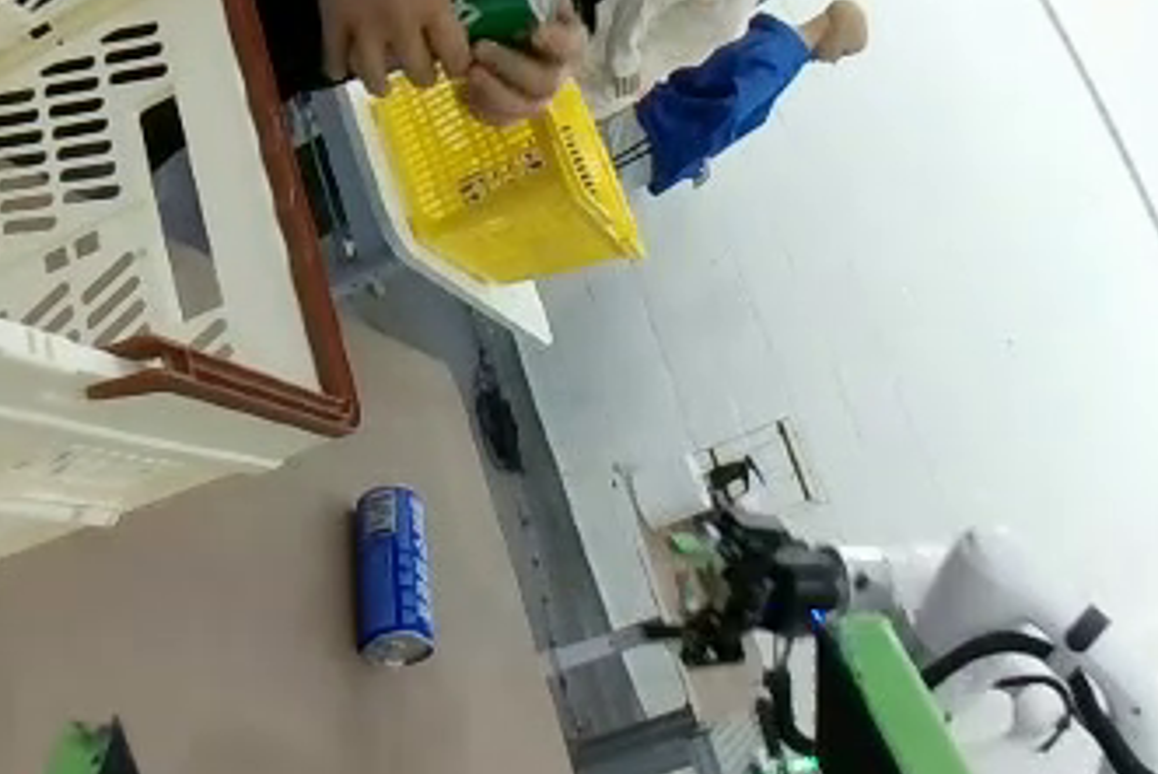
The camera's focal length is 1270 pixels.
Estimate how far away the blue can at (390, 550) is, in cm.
95.8
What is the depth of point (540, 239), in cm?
146.7
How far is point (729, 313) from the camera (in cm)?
456.1
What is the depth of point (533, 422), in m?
4.961
